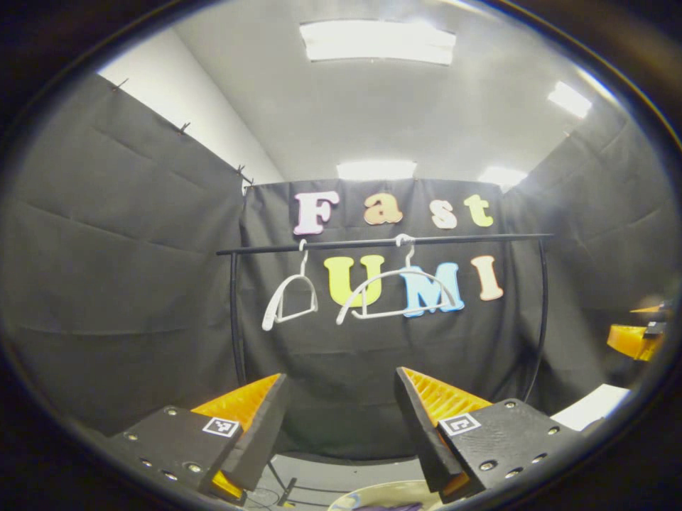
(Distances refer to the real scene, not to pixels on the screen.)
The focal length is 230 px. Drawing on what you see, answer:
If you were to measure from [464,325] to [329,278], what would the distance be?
80.8 centimetres

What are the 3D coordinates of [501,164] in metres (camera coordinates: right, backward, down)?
(2.232, -2.305, -1.421)

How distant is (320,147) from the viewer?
2.653 m

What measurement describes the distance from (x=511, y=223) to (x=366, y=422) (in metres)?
1.611

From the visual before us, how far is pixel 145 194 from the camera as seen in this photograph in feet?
2.253

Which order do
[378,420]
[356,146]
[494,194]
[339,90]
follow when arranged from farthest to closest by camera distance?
[356,146], [339,90], [494,194], [378,420]

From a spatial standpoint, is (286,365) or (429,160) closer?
(286,365)

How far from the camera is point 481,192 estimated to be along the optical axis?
3.984 ft

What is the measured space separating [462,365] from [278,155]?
3301 millimetres

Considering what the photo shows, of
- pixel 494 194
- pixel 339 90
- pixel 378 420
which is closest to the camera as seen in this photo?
pixel 378 420

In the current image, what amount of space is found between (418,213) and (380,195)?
0.283 meters

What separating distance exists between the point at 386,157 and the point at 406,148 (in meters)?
0.348

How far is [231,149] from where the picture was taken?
1.713 m

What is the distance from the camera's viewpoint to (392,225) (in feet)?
4.445

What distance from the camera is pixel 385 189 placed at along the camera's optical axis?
56.20 inches

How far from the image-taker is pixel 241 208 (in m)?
1.463

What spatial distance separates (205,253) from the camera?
1064 millimetres

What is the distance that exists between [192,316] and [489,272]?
5.066 feet

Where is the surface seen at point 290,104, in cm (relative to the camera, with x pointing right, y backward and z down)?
(-50.7, -184.4, -180.2)

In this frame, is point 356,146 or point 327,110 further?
point 356,146

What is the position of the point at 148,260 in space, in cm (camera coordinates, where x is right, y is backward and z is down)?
(-79.3, -69.1, 2.5)

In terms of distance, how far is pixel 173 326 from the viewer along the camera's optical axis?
2.471ft

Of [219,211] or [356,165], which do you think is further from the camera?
[356,165]
